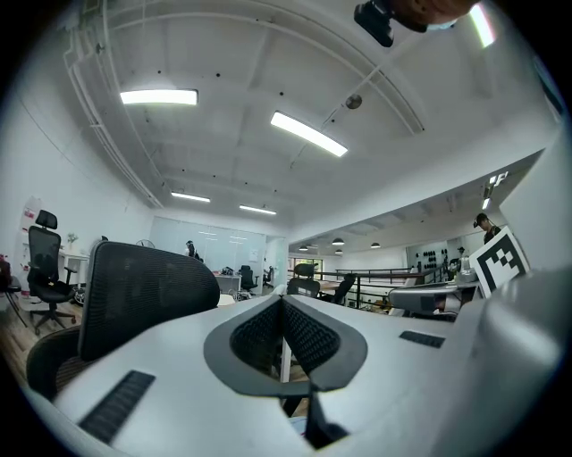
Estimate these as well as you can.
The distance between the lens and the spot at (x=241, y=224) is 5.26 meters.
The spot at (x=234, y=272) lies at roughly 4.19 meters from the camera.
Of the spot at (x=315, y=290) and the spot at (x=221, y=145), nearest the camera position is the spot at (x=315, y=290).
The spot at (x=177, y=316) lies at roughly 0.24 meters from the camera.
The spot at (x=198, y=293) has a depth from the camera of 0.30 meters.
